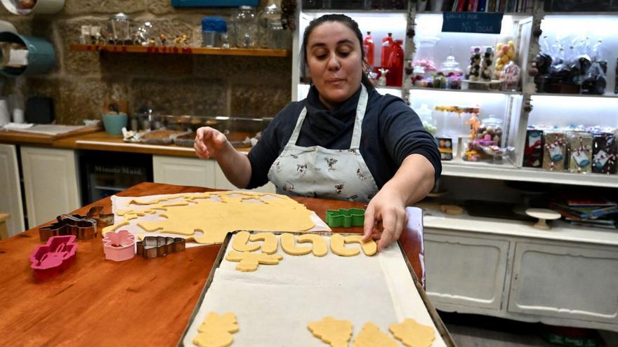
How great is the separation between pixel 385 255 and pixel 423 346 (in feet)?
1.04

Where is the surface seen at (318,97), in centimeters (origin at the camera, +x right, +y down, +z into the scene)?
(4, -29, 166)

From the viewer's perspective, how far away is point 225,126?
9.56 ft

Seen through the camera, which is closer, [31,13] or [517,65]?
[517,65]

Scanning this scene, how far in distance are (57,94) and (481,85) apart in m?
3.05

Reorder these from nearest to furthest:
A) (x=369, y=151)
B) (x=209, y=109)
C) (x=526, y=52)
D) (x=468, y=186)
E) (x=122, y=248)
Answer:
1. (x=122, y=248)
2. (x=369, y=151)
3. (x=526, y=52)
4. (x=468, y=186)
5. (x=209, y=109)

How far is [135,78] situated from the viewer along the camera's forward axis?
3.21 metres

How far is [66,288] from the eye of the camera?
2.64 ft

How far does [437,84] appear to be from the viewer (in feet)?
7.73

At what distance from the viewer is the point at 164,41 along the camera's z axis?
9.64ft

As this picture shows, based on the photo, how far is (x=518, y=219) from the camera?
237 cm

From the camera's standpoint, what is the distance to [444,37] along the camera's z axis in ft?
8.24

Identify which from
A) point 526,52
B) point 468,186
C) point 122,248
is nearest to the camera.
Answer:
point 122,248

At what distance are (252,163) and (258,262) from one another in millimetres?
916

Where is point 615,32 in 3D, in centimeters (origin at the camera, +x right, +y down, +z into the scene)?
(159, -73, 226)

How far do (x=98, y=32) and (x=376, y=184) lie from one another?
8.01ft

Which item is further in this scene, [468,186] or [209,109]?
[209,109]

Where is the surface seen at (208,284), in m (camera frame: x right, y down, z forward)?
(-0.18, 0.20, 0.79)

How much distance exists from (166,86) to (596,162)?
2735mm

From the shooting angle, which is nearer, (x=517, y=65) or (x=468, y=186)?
(x=517, y=65)

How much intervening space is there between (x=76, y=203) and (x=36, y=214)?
352 millimetres

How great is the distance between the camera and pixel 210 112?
3.16 metres

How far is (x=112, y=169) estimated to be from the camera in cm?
273
